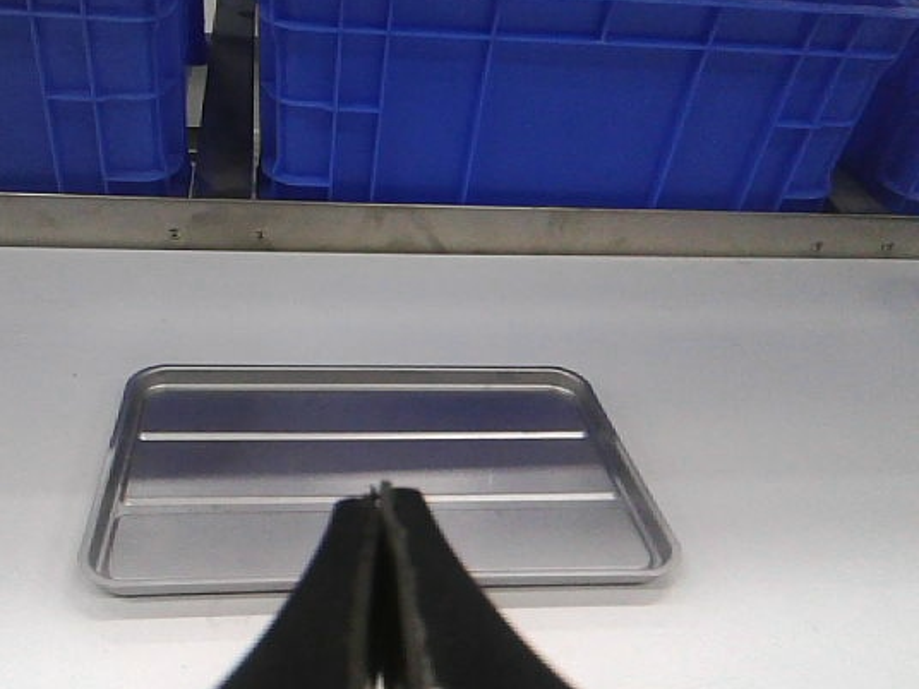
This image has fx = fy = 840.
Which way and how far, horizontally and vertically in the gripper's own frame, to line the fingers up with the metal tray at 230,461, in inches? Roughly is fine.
3 to the left / 5 down
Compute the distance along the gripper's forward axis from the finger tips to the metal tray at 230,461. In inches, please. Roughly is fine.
10
